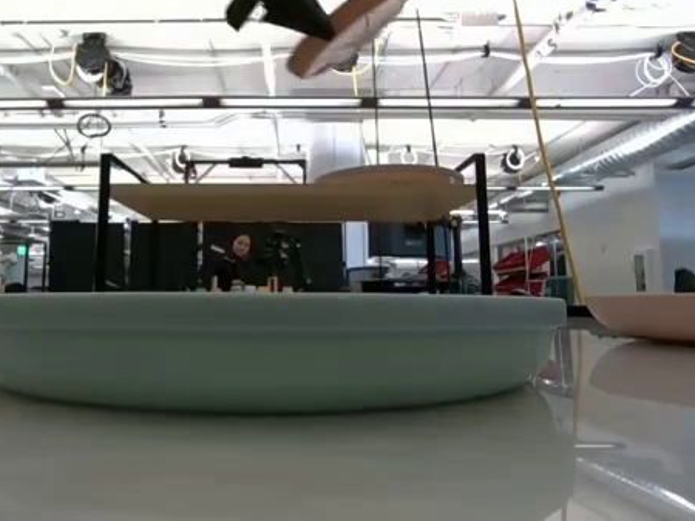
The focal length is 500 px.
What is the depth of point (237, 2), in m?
0.440
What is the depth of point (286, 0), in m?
0.505
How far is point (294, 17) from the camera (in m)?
0.513
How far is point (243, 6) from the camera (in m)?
0.441
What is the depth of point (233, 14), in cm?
44.7
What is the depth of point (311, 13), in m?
0.508
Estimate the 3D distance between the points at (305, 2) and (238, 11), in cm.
8.8
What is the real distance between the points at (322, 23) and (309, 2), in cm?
2.6
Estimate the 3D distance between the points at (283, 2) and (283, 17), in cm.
1.4
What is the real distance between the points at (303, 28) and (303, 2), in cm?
2.7
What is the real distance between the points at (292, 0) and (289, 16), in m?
0.015
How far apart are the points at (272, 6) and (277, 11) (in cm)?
1.8
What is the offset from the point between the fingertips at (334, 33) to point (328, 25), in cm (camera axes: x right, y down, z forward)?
-0.7, -0.3, -1.2
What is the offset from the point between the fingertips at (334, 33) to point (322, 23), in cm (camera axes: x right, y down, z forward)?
-1.4, -0.4, -1.3
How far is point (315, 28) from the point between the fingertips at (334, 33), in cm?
2.2
